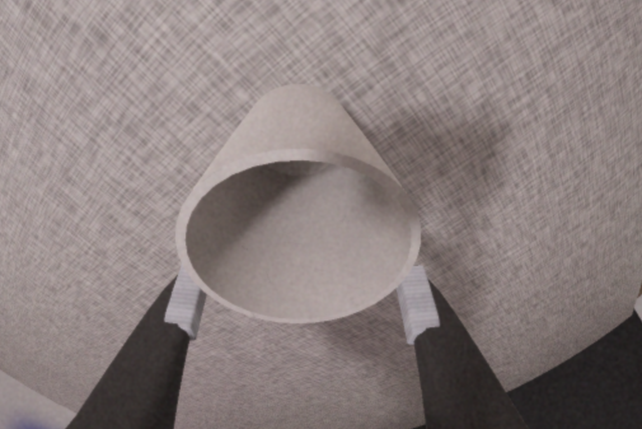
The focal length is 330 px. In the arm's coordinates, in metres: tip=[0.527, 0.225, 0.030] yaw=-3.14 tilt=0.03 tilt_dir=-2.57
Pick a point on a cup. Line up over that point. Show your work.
Cup: pixel (298, 215)
Where the gripper would land: (301, 220)
Error right in the picture: about -0.001 m
Error up in the picture: about 0.001 m
Picture right, in the arm's axes = (cos(yaw), sin(yaw)) = (cos(-3.14), sin(-3.14)) = (-1.000, -0.002)
Picture up, in the arm's axes = (-sin(yaw), cos(yaw)) = (0.002, -1.000)
Move = error right * picture right + error up * picture up = -0.001 * (-1.000, -0.002) + 0.001 * (0.002, -1.000) = (0.001, -0.001) m
Target = tip + move = (0.527, 0.225) + (0.001, -0.001) = (0.528, 0.224) m
Length of the move = sqrt(0.001^2 + (-0.001)^2) = 0.001 m
Lined up to begin with (within 0.02 m)? 0.001 < 0.02, so yes
